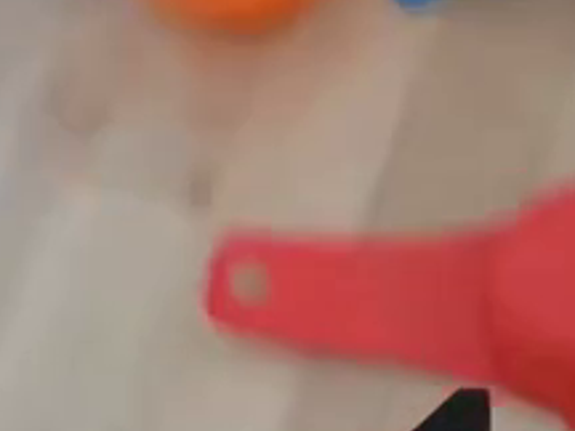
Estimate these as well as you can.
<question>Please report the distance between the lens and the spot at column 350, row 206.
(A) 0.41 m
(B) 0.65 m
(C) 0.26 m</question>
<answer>(C)</answer>
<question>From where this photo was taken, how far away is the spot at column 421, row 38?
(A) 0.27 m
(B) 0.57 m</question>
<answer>(A)</answer>
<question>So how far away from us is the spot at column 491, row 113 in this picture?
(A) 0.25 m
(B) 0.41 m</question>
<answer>(A)</answer>
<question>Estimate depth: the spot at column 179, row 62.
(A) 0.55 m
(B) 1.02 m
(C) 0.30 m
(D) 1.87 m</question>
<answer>(C)</answer>
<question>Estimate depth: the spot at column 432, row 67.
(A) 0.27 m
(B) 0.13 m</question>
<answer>(A)</answer>
